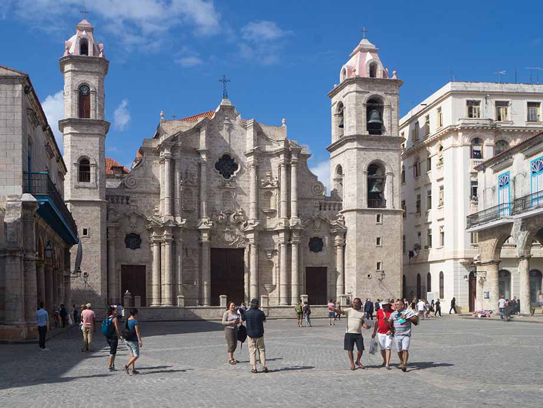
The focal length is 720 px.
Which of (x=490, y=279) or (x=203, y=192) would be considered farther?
(x=203, y=192)

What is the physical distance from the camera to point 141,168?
4656cm

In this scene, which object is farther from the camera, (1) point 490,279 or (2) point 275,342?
(1) point 490,279

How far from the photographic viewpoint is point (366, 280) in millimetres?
46429

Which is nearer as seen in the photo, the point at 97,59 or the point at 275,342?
the point at 275,342

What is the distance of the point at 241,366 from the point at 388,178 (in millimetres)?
32873

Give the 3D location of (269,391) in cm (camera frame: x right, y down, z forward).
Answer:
(-4, 324, 1249)

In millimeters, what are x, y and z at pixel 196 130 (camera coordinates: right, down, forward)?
(-4936, -4819, 47482)

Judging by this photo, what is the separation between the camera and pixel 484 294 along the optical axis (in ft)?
131

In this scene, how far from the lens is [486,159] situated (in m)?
45.8

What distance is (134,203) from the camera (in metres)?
46.1

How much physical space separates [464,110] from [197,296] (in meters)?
21.2

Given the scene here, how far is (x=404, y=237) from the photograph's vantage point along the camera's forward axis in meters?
55.0

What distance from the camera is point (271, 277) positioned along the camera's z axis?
48000 millimetres

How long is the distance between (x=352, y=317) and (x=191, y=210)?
32500mm

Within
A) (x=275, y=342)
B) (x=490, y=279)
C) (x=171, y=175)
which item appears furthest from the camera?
(x=171, y=175)

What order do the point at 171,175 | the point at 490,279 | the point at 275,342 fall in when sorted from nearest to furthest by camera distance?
1. the point at 275,342
2. the point at 490,279
3. the point at 171,175

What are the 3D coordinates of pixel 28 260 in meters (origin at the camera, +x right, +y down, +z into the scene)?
(-8.19, 1.89, 24.25)

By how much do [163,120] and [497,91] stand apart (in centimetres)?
2224

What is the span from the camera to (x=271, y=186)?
158 ft

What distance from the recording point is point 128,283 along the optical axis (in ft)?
148

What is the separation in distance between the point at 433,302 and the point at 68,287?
75.2 feet

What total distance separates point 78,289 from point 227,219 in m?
10.9
